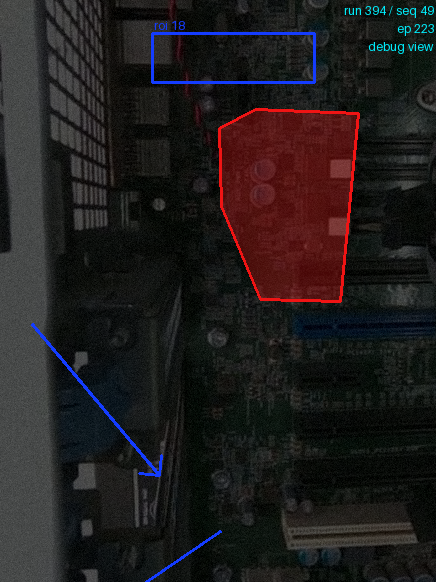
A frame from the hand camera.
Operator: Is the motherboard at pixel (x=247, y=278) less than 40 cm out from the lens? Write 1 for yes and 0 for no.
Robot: 1
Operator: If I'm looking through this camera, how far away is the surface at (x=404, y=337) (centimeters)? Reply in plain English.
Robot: Along the camera's viewing axis, the surface at (x=404, y=337) is 20.1 cm out.
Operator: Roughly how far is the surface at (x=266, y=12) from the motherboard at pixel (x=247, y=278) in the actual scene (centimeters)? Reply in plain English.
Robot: Between the surface at (x=266, y=12) and the motherboard at pixel (x=247, y=278), the distance is 10.1 cm.
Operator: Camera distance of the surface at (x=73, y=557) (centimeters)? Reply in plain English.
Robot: The surface at (x=73, y=557) has a depth from the camera of 9.1 cm.
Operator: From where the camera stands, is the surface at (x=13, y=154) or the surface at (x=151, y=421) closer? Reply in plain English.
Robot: Of the surface at (x=13, y=154) and the surface at (x=151, y=421), the one in front from the camera's view is the surface at (x=13, y=154).
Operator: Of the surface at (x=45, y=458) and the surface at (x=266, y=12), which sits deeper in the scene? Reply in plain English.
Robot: Looking at the surface at (x=45, y=458) and the surface at (x=266, y=12), the one further back is the surface at (x=266, y=12).
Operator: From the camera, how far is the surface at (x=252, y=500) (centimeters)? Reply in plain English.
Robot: The surface at (x=252, y=500) sits 20.9 cm from the camera.
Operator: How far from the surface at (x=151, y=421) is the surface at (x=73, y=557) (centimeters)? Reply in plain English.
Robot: The distance from the surface at (x=73, y=557) to the surface at (x=151, y=421) is 2.7 cm.
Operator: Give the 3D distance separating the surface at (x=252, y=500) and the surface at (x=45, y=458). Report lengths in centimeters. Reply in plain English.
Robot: Between the surface at (x=252, y=500) and the surface at (x=45, y=458), the distance is 18.1 cm.
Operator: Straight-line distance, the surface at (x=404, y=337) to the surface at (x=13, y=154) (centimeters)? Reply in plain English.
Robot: The Euclidean distance from the surface at (x=404, y=337) to the surface at (x=13, y=154) measures 18.7 cm.
